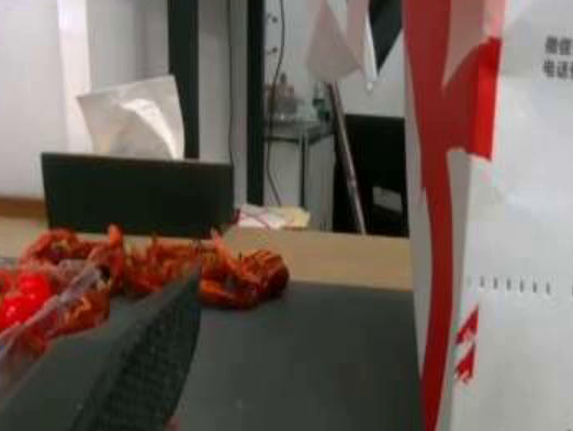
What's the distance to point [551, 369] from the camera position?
7.2 in.
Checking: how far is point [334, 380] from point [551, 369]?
8.0 in.
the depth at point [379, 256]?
28.0 in.
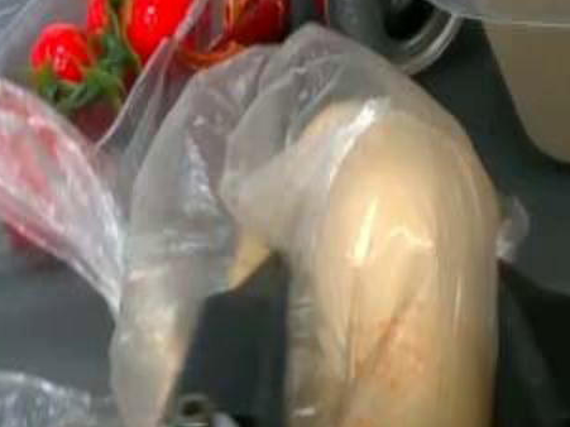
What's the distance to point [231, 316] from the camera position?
4.0 in.
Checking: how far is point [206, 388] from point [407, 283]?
1.4 in.
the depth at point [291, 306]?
4.2 in.
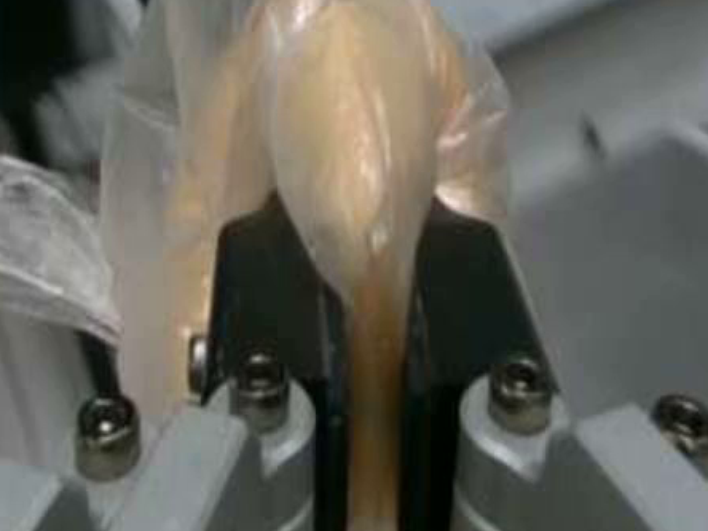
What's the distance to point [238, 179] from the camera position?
5.0 in.
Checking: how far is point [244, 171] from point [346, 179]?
0.8 in.
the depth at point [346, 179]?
4.5 in.
